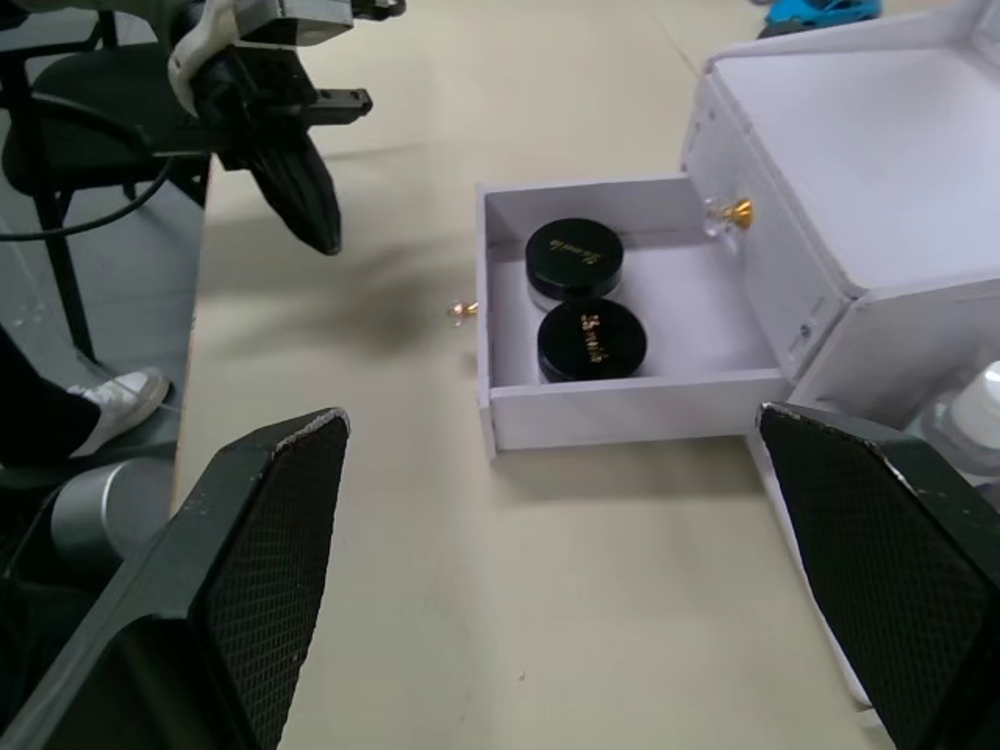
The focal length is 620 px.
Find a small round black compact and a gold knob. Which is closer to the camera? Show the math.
Small round black compact: at (591, 339), depth ~ 29.3 cm
Gold knob: at (460, 311), depth ~ 34.5 cm
Compare the depths: 29.3 < 34.5
Answer: small round black compact
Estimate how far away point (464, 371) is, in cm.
33.5
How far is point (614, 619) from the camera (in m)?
0.261
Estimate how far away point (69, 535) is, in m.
0.391
